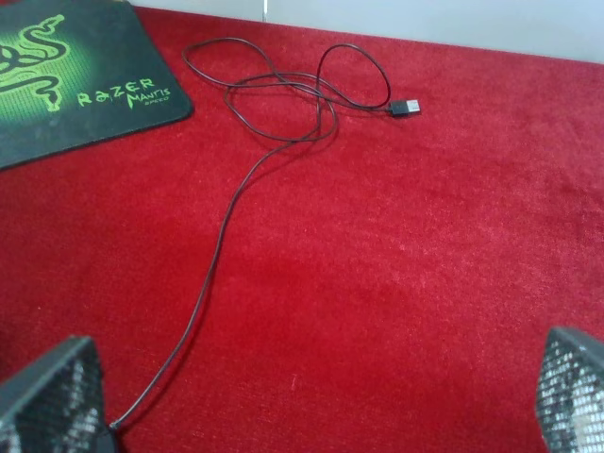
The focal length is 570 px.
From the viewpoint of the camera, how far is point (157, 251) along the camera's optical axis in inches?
17.41

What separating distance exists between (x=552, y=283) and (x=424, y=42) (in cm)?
32.4

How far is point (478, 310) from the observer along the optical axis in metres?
0.429

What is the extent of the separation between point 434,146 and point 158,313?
11.59 inches

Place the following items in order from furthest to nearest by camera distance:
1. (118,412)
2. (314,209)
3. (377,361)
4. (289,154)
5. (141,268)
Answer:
(289,154) > (314,209) > (141,268) > (377,361) > (118,412)

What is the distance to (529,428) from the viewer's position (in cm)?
37.5

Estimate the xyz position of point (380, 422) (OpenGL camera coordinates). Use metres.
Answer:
(0.049, -0.126, -0.372)

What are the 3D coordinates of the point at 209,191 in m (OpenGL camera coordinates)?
(-0.080, 0.030, -0.485)

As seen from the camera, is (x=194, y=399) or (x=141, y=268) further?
(x=141, y=268)

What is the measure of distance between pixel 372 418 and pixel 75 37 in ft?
1.571

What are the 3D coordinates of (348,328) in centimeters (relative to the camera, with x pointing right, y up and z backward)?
(3.2, -7.3, -41.1)

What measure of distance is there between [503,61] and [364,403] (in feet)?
1.412

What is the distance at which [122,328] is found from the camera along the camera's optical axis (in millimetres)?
400

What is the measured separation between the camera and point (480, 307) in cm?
43.1

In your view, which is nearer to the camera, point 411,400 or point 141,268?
point 411,400

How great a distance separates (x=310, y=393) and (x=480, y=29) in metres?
0.458

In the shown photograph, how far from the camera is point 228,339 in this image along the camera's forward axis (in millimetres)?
401

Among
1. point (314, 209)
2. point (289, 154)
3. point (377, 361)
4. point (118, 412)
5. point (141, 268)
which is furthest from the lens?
point (289, 154)

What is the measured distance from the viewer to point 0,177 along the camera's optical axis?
18.72 inches

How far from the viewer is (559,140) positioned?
55.9 centimetres

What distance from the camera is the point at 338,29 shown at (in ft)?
2.141

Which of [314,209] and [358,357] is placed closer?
[358,357]

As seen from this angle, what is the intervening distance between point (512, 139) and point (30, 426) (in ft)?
1.751
